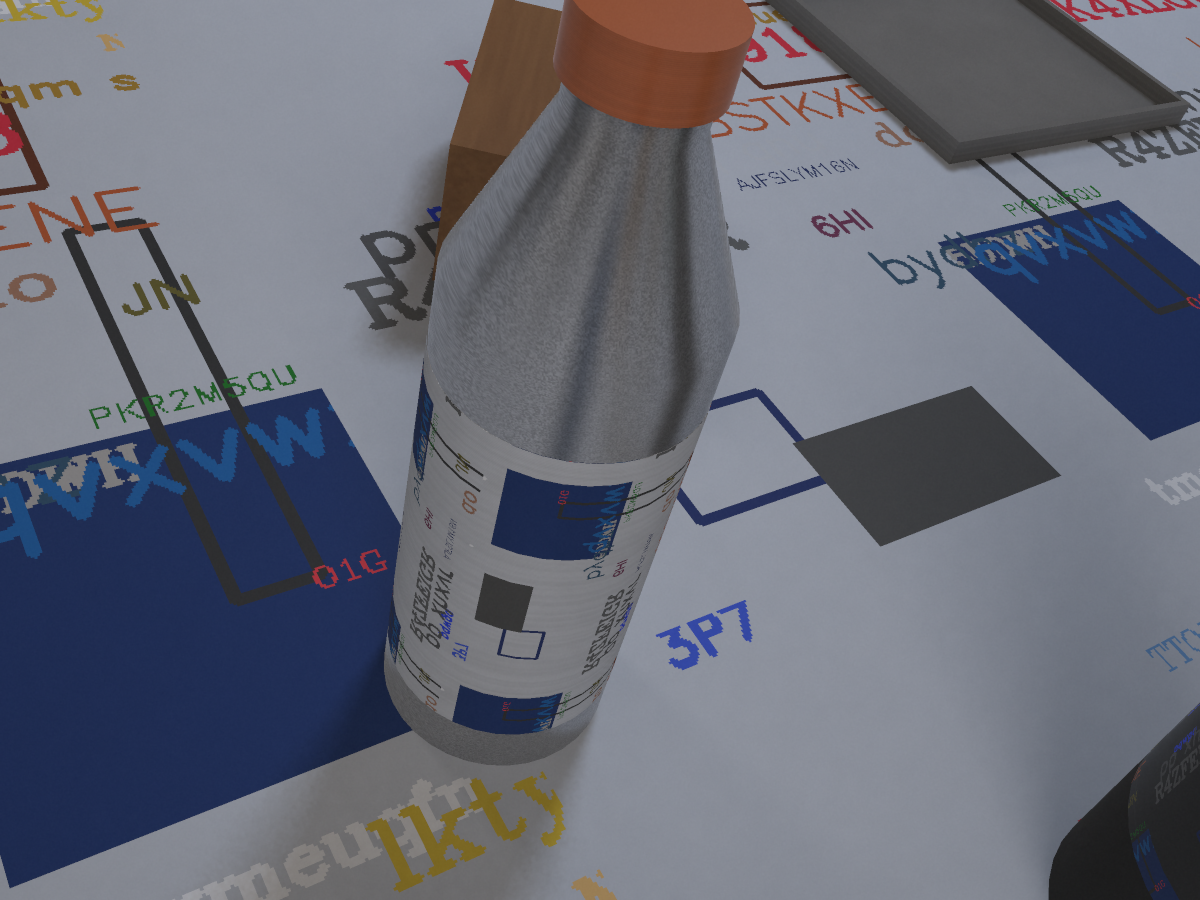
Question: I need to know: is the bottle at (566, 383) nearer the camera than point (1123, 760) is? Answer yes or no.
Answer: yes

Question: Estimate the camera's range to point (493, 714). Answer in centimetres. Just the number.
Answer: 28

Question: Estimate the camera's range to point (1161, 820). Answer in centimetres. Just the number.
Answer: 27

Question: How much farther than point (460, 318) is point (545, 47) from the camera in centimetres? Just the number.
Answer: 23

Question: What's the distance between the bottle at (566, 383) and point (480, 677) in centimetres? Just the number.
Answer: 9

